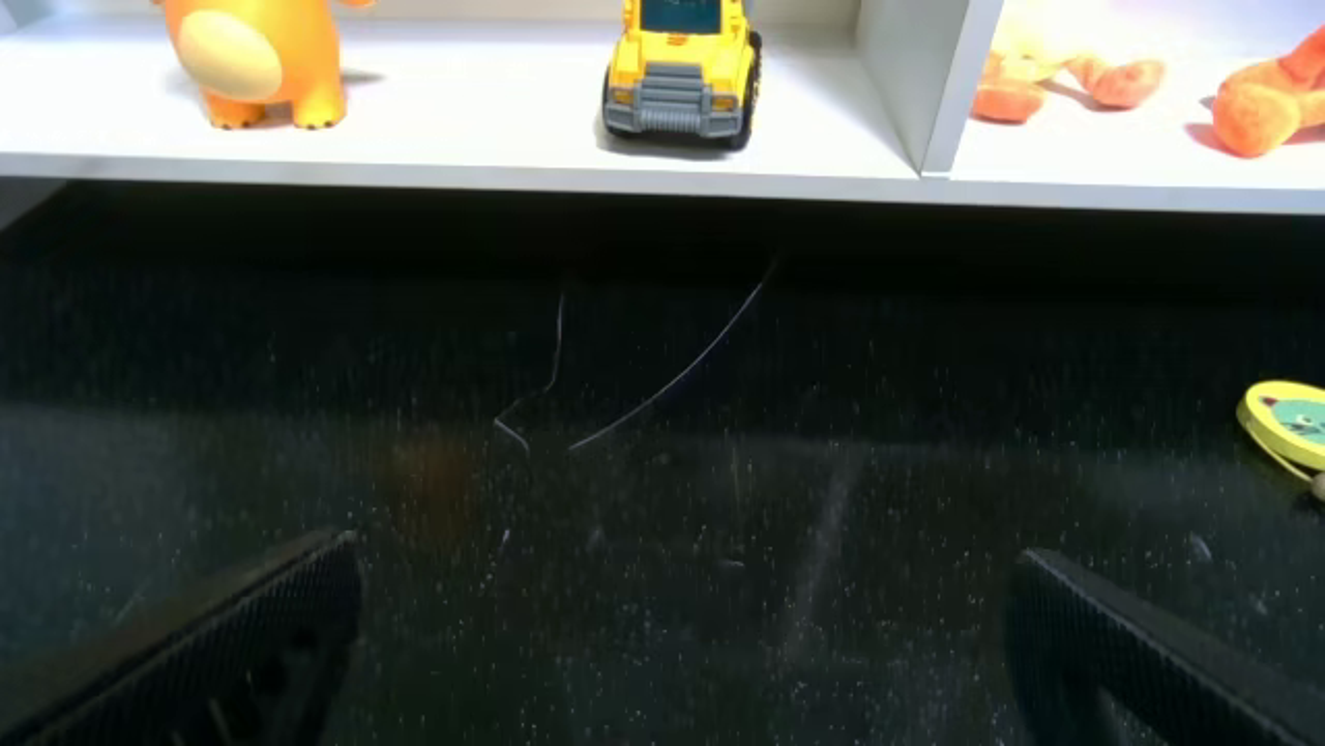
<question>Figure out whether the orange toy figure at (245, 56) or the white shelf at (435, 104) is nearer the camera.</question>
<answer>the orange toy figure</answer>
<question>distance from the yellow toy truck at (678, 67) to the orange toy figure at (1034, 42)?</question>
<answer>176 millimeters</answer>
